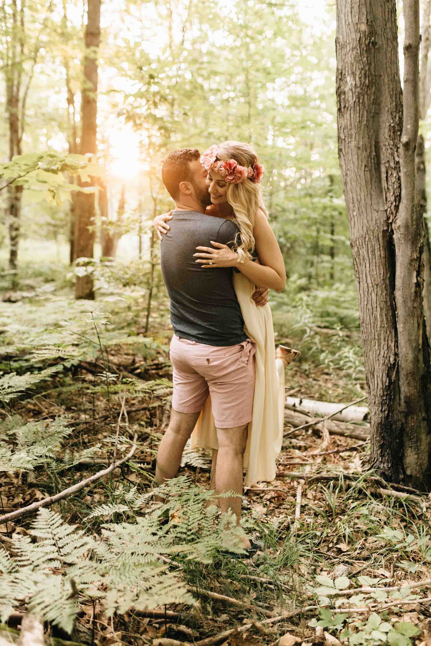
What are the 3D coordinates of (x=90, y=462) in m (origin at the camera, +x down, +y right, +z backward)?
(1.01, -0.90, -3.05)

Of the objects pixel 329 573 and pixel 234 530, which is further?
pixel 329 573

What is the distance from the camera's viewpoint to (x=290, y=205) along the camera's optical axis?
8945mm

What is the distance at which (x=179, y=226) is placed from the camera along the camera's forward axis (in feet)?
7.98

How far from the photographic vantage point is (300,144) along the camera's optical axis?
997 cm

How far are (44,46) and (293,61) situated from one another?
498 centimetres

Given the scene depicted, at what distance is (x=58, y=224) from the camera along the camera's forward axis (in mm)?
15547

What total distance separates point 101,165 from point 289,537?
11.6ft

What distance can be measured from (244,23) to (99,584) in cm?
930

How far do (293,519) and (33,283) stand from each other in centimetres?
1027

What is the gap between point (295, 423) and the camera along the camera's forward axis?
4.27 meters

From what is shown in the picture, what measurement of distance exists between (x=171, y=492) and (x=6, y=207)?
45.6 ft

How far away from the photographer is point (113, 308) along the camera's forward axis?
6559 mm

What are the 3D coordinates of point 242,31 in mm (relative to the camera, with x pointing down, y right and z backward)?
(-5736, 541, -8320)

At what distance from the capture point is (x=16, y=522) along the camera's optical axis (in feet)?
8.38

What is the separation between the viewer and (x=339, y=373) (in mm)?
5859

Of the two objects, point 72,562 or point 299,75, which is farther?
point 299,75

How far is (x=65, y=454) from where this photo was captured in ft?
9.09

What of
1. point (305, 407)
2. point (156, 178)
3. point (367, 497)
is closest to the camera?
point (367, 497)

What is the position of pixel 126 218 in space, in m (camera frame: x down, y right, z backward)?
(-1.38, -1.18, -5.55)

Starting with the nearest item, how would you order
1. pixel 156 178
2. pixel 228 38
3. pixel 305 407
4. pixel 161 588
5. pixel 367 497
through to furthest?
pixel 161 588 → pixel 367 497 → pixel 305 407 → pixel 156 178 → pixel 228 38

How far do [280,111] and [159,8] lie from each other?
4.10m

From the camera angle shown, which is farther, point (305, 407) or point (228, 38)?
point (228, 38)
